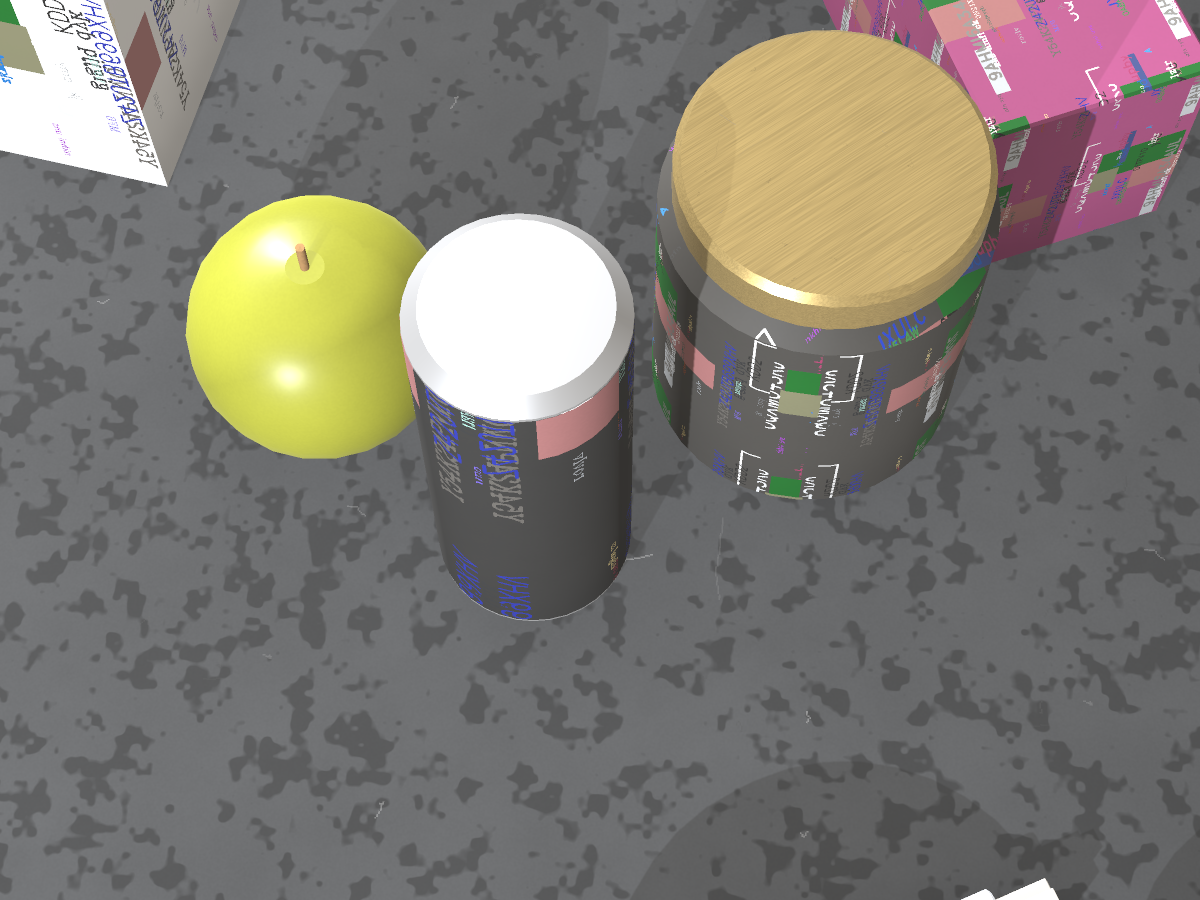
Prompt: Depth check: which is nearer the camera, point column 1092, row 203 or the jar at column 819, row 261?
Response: jar at column 819, row 261

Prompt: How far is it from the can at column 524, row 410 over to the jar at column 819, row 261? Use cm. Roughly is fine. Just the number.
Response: 9

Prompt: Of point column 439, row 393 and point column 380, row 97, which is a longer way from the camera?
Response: point column 380, row 97

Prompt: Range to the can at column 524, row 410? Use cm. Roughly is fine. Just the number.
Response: 49

